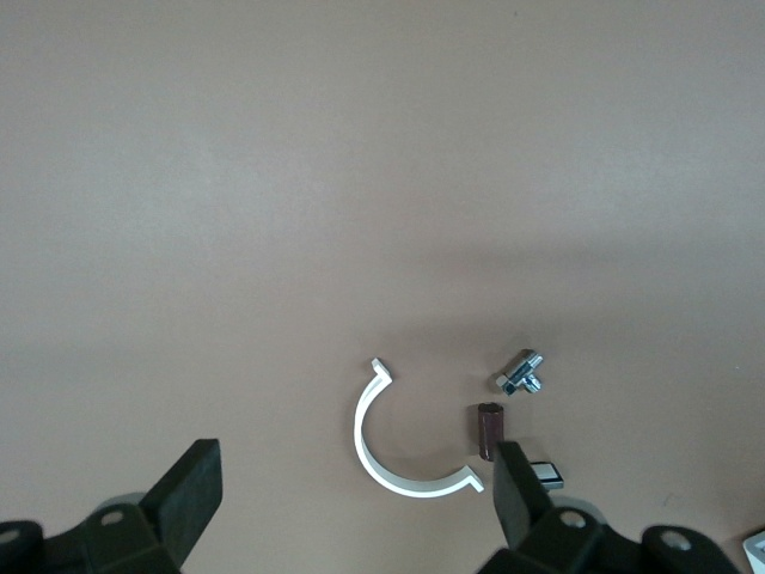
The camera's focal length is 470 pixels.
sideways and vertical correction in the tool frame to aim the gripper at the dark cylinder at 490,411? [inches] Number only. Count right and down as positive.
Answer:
[+5.0, +4.1]
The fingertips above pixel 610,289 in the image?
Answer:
no
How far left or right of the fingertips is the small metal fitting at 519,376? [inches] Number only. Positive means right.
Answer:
+6.3
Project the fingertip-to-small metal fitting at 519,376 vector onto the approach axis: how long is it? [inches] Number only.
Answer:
14.0
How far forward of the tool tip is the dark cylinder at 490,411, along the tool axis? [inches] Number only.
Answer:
13.9
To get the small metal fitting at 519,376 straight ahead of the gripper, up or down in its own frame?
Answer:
down
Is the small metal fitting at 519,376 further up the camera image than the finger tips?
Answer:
yes
